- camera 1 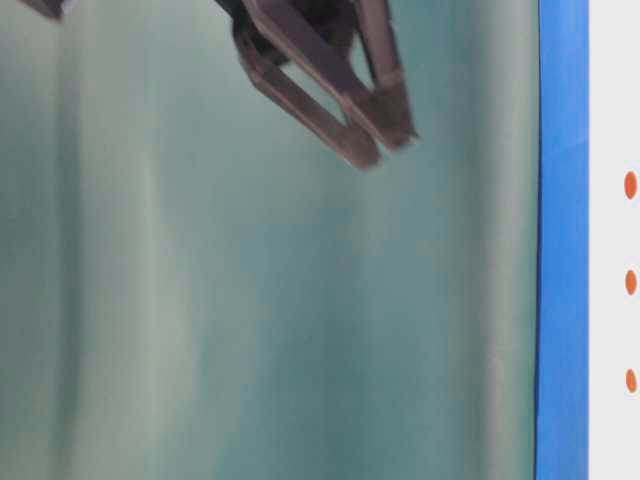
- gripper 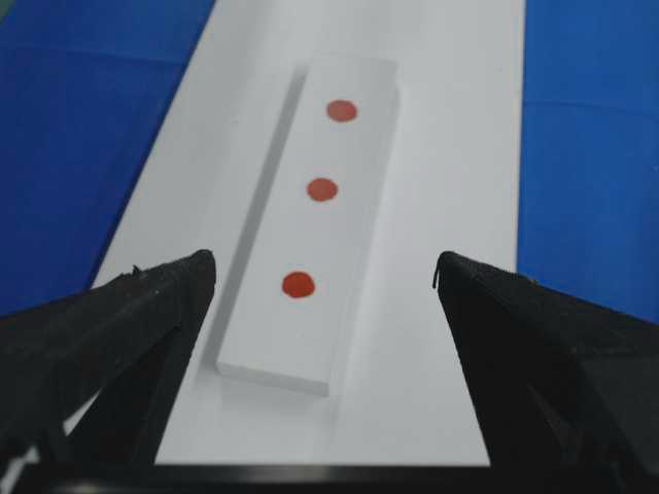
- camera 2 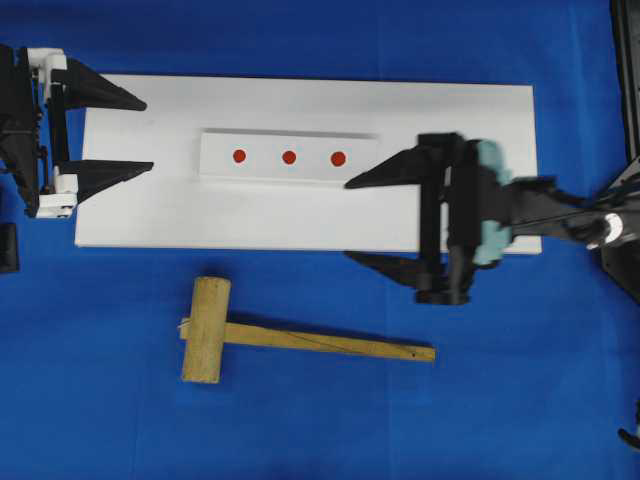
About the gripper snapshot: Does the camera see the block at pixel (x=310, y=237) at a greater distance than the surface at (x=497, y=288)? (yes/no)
yes

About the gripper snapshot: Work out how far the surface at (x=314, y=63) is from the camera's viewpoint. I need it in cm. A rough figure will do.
41 cm

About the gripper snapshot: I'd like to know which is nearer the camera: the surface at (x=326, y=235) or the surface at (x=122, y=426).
the surface at (x=122, y=426)

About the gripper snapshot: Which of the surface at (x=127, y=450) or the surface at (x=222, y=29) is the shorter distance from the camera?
the surface at (x=127, y=450)

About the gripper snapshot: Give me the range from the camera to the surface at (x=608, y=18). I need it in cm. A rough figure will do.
47 cm

